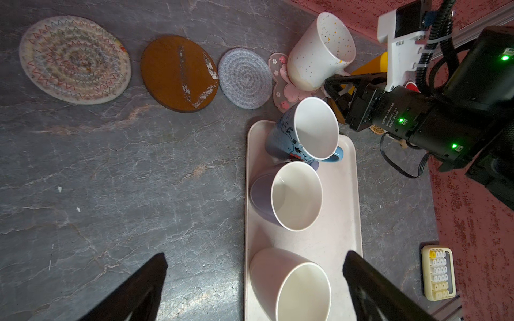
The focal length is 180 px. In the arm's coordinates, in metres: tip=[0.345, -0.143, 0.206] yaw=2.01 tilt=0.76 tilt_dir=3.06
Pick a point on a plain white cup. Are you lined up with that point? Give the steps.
Plain white cup: at (322, 54)
Going straight down, the gripper lands at: (198, 217)
Gap right in the picture ≈ 0.159 m
Gap up in the picture ≈ 0.233 m
Picture right, in the arm's axes = (cos(yaw), sin(yaw)) = (cos(2.01), sin(2.01)) = (-0.425, 0.905)
Picture up, in the arm's axes = (-sin(yaw), cos(yaw)) = (-0.905, -0.425)
Move = gap right × picture right + gap up × picture up = 0.159 × (-0.425, 0.905) + 0.233 × (-0.905, -0.425) = (-0.278, 0.045) m
Target = tip + move = (0.345, -0.143) + (-0.278, 0.045) = (0.067, -0.098) m
Distance to move = √((-0.278)² + 0.045²) = 0.282 m
Lined up (within 0.02 m)? 0.282 ≥ 0.02, so no
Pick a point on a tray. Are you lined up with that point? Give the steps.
Tray: at (324, 243)
Going straight down, the gripper lands at: (198, 217)
Gap right in the picture ≈ 0.244 m
Gap up in the picture ≈ -0.061 m
Picture right, in the arm's axes = (cos(yaw), sin(yaw)) = (cos(2.01), sin(2.01)) = (-0.425, 0.905)
Picture up, in the arm's axes = (-sin(yaw), cos(yaw)) = (-0.905, -0.425)
Move = gap right × picture right + gap up × picture up = 0.244 × (-0.425, 0.905) + (-0.061) × (-0.905, -0.425) = (-0.048, 0.247) m
Target = tip + move = (0.345, -0.143) + (-0.048, 0.247) = (0.297, 0.104) m
Distance to move = √((-0.048)² + 0.247²) = 0.252 m
Lined up (within 0.02 m)? 0.252 ≥ 0.02, so no
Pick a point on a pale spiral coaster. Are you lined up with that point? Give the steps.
Pale spiral coaster: at (74, 58)
Going straight down, the gripper lands at: (198, 217)
Gap right in the picture ≈ -0.161 m
Gap up in the picture ≈ 0.187 m
Picture right, in the arm's axes = (cos(yaw), sin(yaw)) = (cos(2.01), sin(2.01)) = (-0.425, 0.905)
Picture up, in the arm's axes = (-sin(yaw), cos(yaw)) = (-0.905, -0.425)
Move = gap right × picture right + gap up × picture up = -0.161 × (-0.425, 0.905) + 0.187 × (-0.905, -0.425) = (-0.101, -0.225) m
Target = tip + move = (0.345, -0.143) + (-0.101, -0.225) = (0.244, -0.368) m
Distance to move = √((-0.101)² + (-0.225)²) = 0.247 m
Lined up (within 0.02 m)? 0.247 ≥ 0.02, so no
